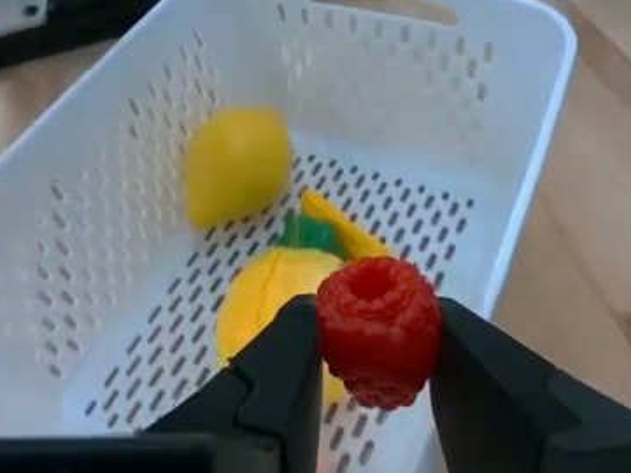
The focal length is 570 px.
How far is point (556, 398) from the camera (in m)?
0.066
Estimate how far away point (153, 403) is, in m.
0.205
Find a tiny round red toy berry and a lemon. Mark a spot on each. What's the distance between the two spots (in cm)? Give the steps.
Tiny round red toy berry: at (375, 298), depth ≈ 10.1 cm
Lemon: at (239, 149), depth ≈ 22.9 cm
Gap across the image ≈ 6.0 cm
Depth gap = 22.9 - 10.1 = 12.8 cm
Straight-line distance = √(gap across the image² + depth gap²) = √(6.0² + 12.8²) = 14.1 cm
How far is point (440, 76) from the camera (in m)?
0.224
